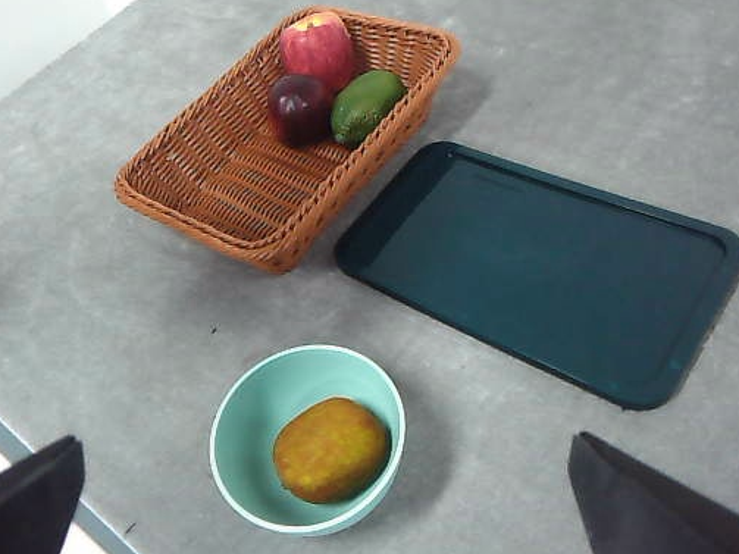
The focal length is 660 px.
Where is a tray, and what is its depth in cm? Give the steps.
Position in the image: (550, 271)
Edge pixels: (388, 182), (708, 335)
Span in the image = sqrt((708 - 388)^2 + (335 - 182)^2) = 355 px
Real span: about 26.9 cm
Depth = focal length * real span / span in the image = 660 * 26.9 / 355 = 50.0 cm
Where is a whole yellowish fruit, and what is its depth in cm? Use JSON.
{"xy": [332, 448], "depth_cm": 39.4}
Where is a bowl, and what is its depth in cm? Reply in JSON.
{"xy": [235, 453], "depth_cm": 41.3}
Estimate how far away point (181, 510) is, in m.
0.441
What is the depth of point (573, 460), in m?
0.122
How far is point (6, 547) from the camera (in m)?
0.098
